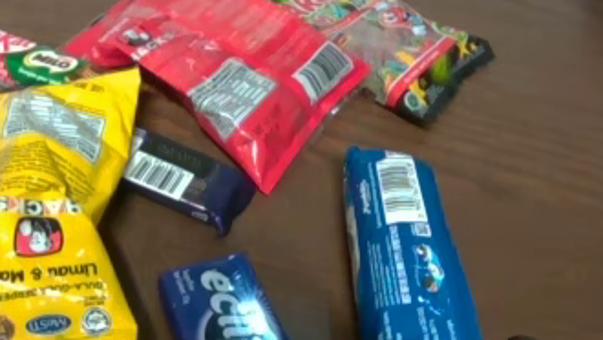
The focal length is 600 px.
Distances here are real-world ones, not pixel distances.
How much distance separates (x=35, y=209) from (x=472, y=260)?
20.7 cm

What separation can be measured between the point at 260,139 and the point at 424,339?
123 mm

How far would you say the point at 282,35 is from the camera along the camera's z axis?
1.082ft

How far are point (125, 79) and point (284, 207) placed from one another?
0.101m

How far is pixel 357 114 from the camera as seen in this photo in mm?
363

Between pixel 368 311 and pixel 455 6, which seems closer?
pixel 368 311

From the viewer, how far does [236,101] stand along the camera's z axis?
11.76 inches

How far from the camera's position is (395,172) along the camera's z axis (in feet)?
0.894

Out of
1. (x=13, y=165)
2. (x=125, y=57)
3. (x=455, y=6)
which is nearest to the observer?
(x=13, y=165)

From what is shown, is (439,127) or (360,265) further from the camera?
(439,127)

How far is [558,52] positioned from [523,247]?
0.684ft

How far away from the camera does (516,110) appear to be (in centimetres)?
40.2

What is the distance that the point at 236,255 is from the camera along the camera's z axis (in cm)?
25.0

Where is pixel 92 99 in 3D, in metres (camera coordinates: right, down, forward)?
(-0.096, -0.032, 0.260)

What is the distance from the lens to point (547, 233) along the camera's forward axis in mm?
332

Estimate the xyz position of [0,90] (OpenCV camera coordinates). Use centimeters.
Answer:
(-16.5, -4.4, 30.6)

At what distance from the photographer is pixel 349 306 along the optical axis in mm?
271

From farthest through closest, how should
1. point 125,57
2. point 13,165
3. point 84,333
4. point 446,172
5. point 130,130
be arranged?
point 446,172 > point 125,57 > point 130,130 > point 13,165 > point 84,333

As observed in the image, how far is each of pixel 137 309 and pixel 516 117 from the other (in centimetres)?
27.1

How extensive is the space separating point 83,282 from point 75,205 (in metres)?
0.033

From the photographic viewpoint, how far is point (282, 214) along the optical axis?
0.973 ft

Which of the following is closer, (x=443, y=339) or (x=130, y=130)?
(x=443, y=339)

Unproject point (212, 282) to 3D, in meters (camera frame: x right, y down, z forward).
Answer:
(-0.036, 0.045, 0.235)
